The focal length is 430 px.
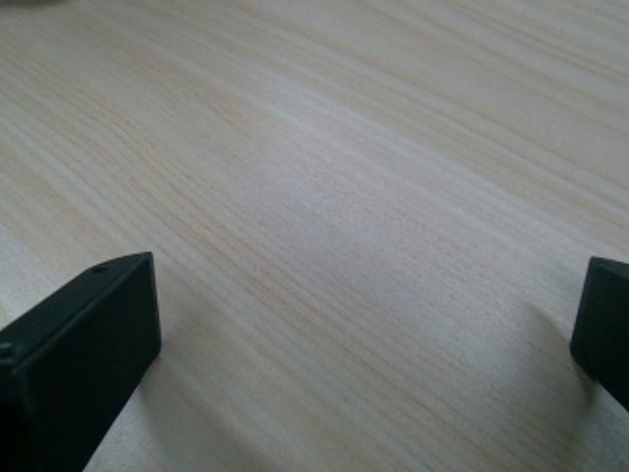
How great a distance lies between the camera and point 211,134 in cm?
12.5

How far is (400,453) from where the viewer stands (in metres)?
0.087

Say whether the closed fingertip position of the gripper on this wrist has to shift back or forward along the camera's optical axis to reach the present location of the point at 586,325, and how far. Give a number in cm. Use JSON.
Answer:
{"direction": "back", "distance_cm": 3.2}

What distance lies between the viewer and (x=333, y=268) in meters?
0.106

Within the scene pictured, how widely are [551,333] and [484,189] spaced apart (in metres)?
0.040

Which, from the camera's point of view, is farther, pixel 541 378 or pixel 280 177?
pixel 280 177

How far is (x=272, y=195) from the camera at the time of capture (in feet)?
0.379

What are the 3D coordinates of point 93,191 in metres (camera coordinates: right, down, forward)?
(-0.060, -0.012, 0.117)

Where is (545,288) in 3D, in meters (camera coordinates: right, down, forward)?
(0.056, 0.013, 0.103)

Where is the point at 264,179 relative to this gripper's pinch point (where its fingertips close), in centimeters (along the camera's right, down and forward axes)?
(-2.4, -2.2, 0.6)

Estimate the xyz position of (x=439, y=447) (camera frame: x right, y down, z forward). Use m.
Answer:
(0.026, 0.044, 0.087)

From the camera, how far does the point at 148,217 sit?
0.113 metres

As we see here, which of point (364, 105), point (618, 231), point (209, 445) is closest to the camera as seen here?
point (209, 445)

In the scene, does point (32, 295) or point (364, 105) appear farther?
point (364, 105)

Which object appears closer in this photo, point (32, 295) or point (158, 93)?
point (32, 295)

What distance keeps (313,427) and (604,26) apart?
0.531 feet

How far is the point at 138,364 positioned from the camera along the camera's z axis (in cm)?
7.7

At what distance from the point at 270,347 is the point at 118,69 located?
0.340ft

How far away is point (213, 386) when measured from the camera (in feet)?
0.307

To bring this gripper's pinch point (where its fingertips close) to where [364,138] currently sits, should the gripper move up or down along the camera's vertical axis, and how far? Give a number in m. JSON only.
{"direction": "up", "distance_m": 0.035}

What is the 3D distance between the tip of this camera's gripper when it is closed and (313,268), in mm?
13

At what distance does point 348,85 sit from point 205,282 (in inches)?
2.97

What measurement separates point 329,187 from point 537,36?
0.095m

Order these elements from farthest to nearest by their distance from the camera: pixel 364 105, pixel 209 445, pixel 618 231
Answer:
1. pixel 364 105
2. pixel 618 231
3. pixel 209 445

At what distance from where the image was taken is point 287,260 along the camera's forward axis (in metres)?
0.107

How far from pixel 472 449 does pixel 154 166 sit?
106mm

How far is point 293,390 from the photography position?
0.093 meters
